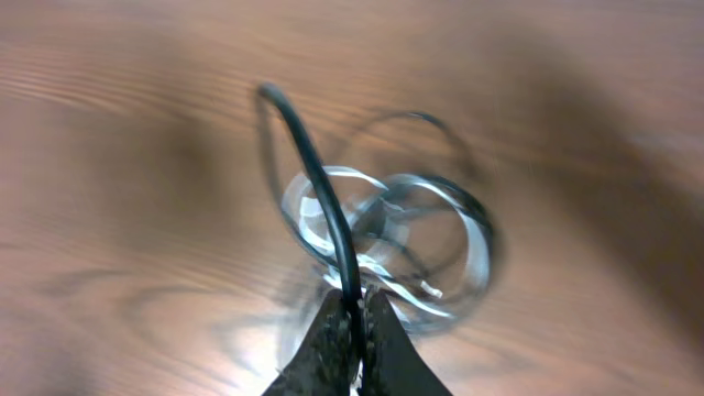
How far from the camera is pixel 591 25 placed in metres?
0.384

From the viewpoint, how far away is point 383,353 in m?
0.067

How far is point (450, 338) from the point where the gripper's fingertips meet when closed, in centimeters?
27.1

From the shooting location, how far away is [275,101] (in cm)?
41.9

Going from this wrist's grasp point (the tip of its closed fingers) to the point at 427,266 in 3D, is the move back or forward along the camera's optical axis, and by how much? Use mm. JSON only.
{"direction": "forward", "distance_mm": 254}

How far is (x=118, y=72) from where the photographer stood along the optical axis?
0.468 meters

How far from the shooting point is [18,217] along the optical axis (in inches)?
17.09

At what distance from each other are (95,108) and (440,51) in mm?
439

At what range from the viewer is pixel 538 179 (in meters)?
0.353

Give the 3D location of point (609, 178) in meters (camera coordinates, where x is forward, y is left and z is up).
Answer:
(0.343, -0.253, 0.017)

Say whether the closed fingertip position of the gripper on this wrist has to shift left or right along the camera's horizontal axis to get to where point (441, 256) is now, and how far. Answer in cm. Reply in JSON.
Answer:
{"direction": "right", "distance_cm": 9.1}

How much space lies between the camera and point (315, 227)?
14.76 inches

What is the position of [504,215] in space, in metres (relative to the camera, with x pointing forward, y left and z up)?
(0.349, -0.153, -0.018)

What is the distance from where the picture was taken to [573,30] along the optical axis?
385 millimetres

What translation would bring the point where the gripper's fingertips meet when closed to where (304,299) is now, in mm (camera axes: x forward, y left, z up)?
(264, 45, -69)

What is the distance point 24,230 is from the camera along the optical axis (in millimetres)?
428

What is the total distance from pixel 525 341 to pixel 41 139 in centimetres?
61.1

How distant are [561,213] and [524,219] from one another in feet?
0.115

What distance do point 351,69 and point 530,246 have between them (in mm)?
270

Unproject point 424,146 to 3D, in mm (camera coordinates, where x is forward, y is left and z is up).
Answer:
(379, -80, 53)

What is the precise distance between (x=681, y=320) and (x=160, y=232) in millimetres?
513

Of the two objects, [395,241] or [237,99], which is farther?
[237,99]

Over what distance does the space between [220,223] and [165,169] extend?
0.101 metres

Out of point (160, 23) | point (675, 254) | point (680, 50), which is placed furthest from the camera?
point (160, 23)

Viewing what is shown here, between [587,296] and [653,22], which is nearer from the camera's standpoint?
[587,296]

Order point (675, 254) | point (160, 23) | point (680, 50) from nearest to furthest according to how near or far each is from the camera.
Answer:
1. point (675, 254)
2. point (680, 50)
3. point (160, 23)

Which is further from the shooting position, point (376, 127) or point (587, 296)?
point (376, 127)
